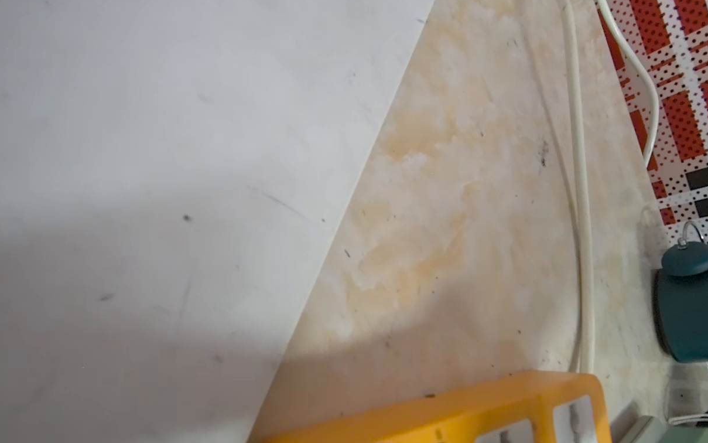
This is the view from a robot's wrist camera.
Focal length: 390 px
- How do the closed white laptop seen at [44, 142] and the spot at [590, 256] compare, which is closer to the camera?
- It's the closed white laptop seen at [44, 142].
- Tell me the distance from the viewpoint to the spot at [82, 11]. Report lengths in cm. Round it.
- Estimated at 9 cm.
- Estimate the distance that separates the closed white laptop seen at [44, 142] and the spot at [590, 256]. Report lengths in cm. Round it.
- Approximately 28 cm.
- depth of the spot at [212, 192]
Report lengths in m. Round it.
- The depth is 0.10 m.
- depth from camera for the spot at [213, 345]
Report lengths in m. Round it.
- It's about 0.10 m away.
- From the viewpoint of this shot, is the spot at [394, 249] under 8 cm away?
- nope
